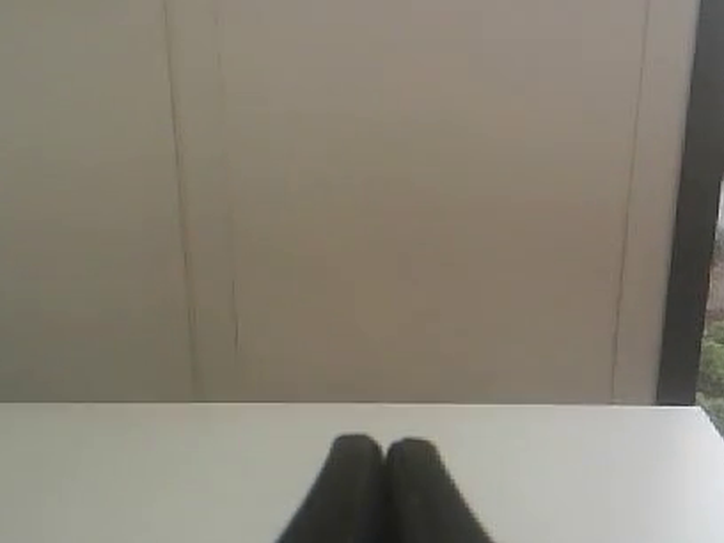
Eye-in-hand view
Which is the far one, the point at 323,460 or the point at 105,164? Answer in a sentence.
Comparing the point at 105,164 and the point at 323,460, the more distant object is the point at 105,164.
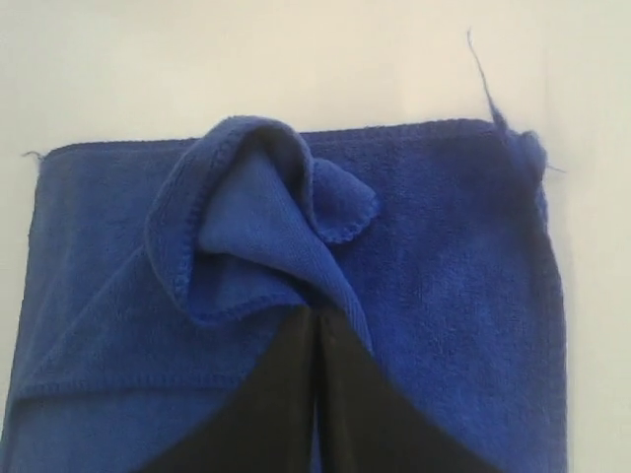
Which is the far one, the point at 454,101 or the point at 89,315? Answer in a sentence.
Comparing the point at 89,315 and the point at 454,101, the more distant object is the point at 89,315.
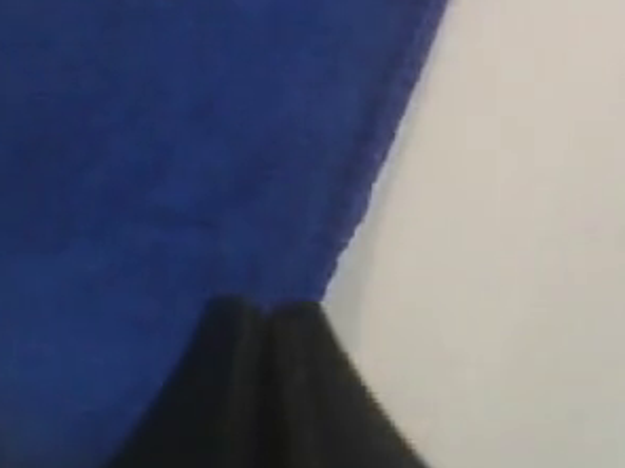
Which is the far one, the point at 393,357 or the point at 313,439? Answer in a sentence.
Comparing the point at 313,439 and the point at 393,357, the more distant object is the point at 393,357.
